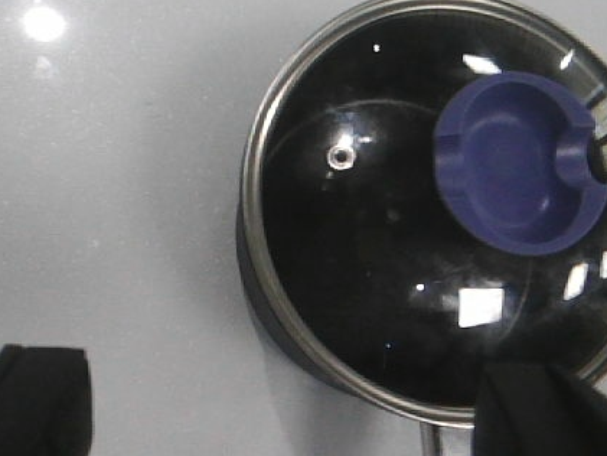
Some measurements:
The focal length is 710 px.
Prompt: Please estimate how far point (72, 400) lies from point (107, 195). (Unit: inches) Answer in a sentence.
Response: Point (72, 400) and point (107, 195) are 10.1 inches apart.

Prompt: What's the range from the camera to point (524, 443), in inches? Answer in a sentence.
Response: The estimated depth of point (524, 443) from the camera is 3.5 inches.

Prompt: Depth to point (107, 195), please. (Unit: inches) Answer in a sentence.
Response: Looking through the camera, point (107, 195) is about 13.5 inches away.

Prompt: What's the depth to point (72, 400), in inches? Answer in a sentence.
Response: The photo places point (72, 400) at a depth of 3.9 inches.

Prompt: Depth check: which is nearer the camera, point (557, 234) or point (303, 409)? Answer in a sentence.
Response: Out of point (557, 234) and point (303, 409), closest to the camera is point (557, 234).

Prompt: Which object, point (534, 136) or point (188, 59), has more distance to the camera? Answer in a sentence.
Response: When point (534, 136) and point (188, 59) are compared by camera distance, the farther is point (188, 59).

